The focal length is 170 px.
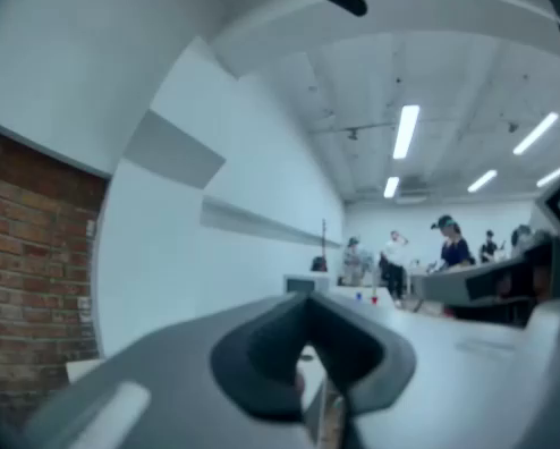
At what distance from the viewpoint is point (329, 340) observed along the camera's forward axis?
8.8 centimetres

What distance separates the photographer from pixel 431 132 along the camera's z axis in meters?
2.207

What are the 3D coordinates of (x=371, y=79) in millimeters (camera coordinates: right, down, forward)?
(1098, -1822, 1520)

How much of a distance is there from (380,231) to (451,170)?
2.868 m

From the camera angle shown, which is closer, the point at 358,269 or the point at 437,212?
the point at 358,269

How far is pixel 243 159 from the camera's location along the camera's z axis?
110.8cm

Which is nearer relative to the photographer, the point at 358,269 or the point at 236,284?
the point at 236,284

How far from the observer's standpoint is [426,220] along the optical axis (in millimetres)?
4308

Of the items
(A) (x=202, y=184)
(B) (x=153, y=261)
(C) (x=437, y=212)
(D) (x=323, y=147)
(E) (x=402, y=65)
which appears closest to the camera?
(B) (x=153, y=261)

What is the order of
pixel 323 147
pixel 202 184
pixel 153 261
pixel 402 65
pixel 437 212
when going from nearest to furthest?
pixel 153 261 < pixel 202 184 < pixel 402 65 < pixel 323 147 < pixel 437 212

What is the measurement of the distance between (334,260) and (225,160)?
3884 mm

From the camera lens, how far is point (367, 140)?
266.5 centimetres

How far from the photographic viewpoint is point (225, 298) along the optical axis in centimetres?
113.1

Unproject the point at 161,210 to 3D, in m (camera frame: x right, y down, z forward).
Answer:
(-0.477, -0.049, 0.632)

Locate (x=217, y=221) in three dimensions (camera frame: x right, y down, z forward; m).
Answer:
(-0.410, -0.015, 1.105)

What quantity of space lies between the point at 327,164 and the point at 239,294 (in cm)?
309.0

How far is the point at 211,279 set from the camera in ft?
3.434

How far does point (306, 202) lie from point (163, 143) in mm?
1838

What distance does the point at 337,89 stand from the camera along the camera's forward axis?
1.766 m

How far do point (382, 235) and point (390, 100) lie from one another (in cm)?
420.0

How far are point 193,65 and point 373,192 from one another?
5380 millimetres

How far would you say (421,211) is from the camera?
4.447m
